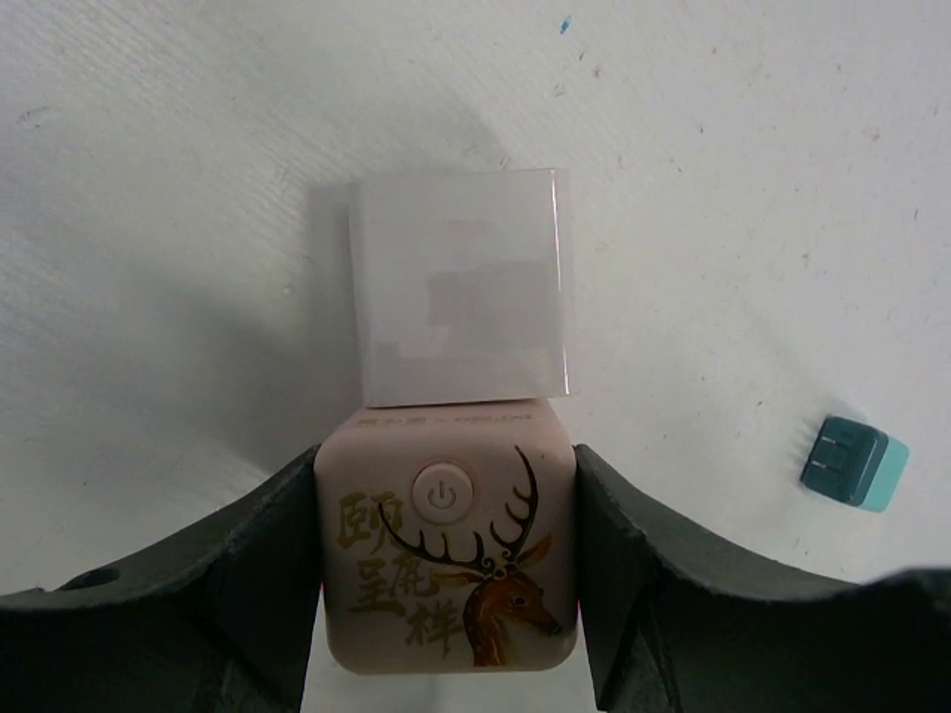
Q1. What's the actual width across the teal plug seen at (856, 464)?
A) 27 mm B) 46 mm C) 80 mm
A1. B

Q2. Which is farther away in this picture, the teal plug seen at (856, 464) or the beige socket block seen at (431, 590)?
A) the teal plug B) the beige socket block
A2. A

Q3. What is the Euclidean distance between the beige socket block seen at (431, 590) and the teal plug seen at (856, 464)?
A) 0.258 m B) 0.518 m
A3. A

